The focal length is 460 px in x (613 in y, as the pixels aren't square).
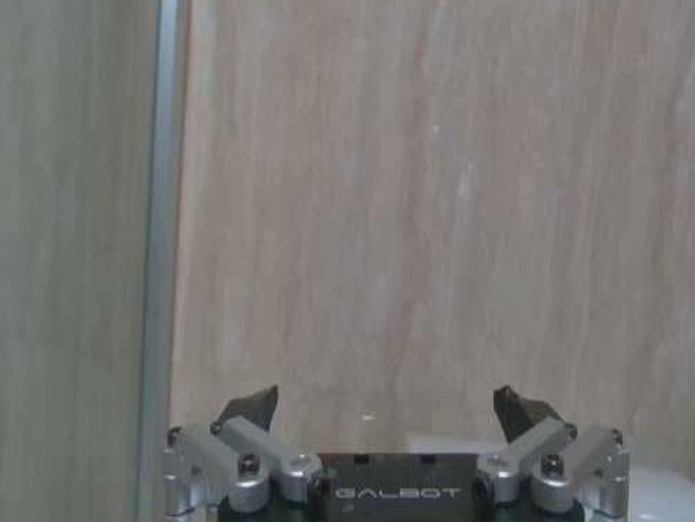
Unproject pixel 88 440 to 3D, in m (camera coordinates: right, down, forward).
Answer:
(-0.374, 0.195, 0.671)

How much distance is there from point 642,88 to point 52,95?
86.7cm

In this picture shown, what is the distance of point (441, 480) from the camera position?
135 mm

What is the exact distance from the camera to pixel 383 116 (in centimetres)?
66.1

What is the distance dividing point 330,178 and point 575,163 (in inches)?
14.44

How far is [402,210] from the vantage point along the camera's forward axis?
0.671m

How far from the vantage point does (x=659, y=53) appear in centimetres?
63.6

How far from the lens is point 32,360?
0.706 meters

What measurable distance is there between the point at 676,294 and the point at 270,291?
628 millimetres

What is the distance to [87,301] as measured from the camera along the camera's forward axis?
26.43 inches

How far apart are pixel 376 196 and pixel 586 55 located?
1.133 feet

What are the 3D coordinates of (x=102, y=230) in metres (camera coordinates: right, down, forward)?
(-0.345, -0.032, 0.655)

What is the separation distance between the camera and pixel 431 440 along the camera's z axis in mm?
676

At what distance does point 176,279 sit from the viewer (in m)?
0.696

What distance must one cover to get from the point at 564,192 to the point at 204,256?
21.50 inches

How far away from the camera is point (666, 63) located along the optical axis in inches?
25.09

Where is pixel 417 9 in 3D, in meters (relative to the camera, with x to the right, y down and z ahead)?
(0.103, -0.273, 0.647)

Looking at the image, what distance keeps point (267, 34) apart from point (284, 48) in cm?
2.9
